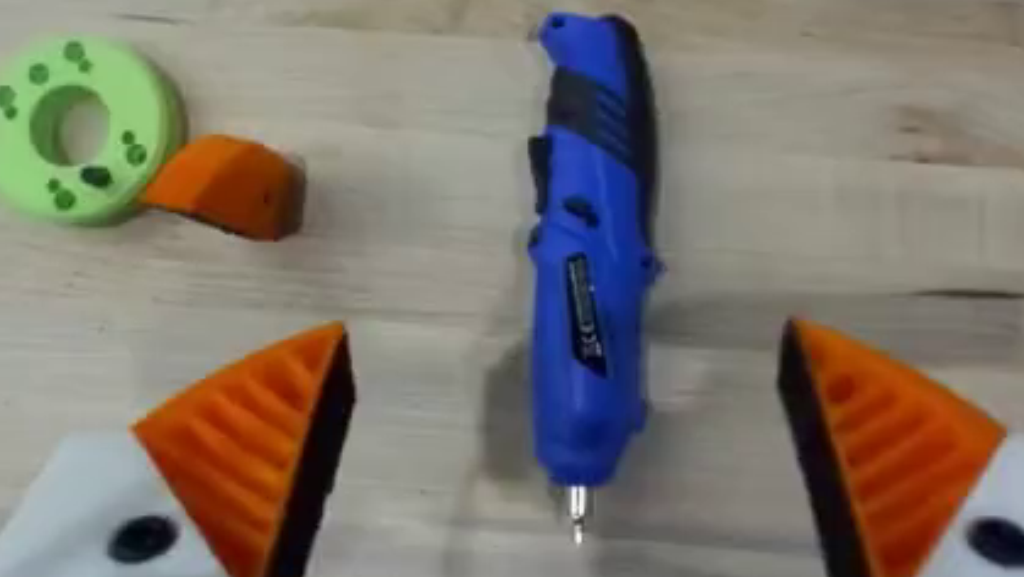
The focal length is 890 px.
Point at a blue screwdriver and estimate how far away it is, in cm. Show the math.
Position in the image: (590, 260)
Endpoints: (591, 15), (598, 484)
Apparent span = √((598 − 591)² + (484 − 15)²) = 469 px
Real span ≈ 20.0 cm
Distance from the camera = focal length × real span / apparent span = 890 × 20.0 / 469 = 38.0 cm
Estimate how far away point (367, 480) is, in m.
0.410
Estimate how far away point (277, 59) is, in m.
0.427
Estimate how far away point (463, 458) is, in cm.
40.9
